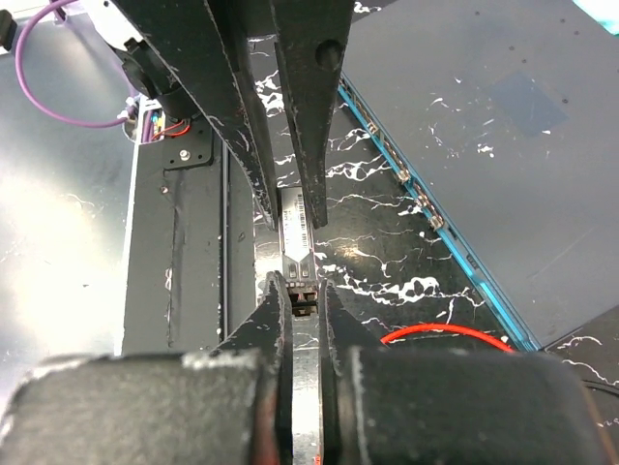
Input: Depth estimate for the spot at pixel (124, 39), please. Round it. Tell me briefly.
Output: The depth of the spot at pixel (124, 39) is 39 cm.
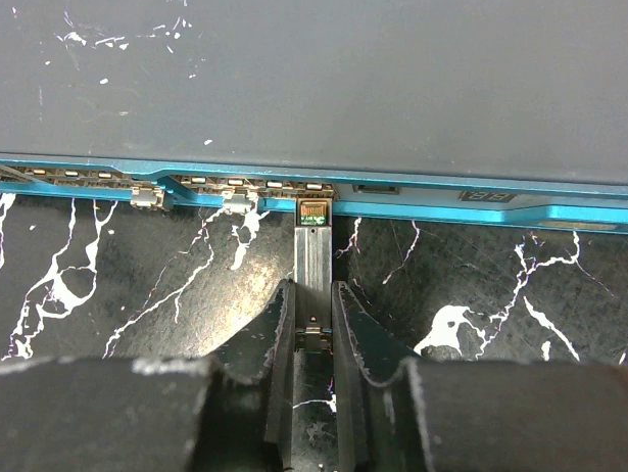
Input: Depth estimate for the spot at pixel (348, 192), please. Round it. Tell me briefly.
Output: The depth of the spot at pixel (348, 192) is 14 cm.
